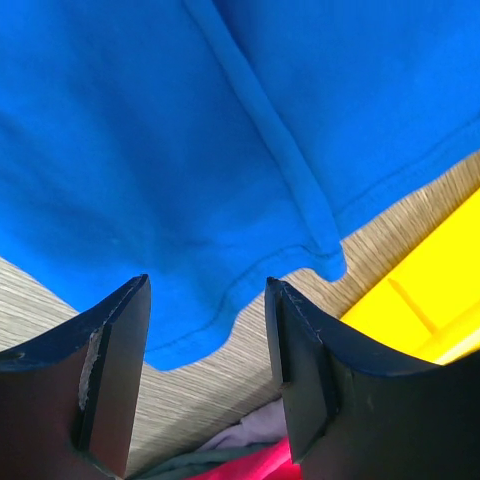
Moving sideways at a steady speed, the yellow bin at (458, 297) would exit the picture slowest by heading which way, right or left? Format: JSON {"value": "left"}
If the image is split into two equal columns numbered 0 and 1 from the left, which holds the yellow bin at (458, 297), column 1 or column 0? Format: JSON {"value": "column 1"}
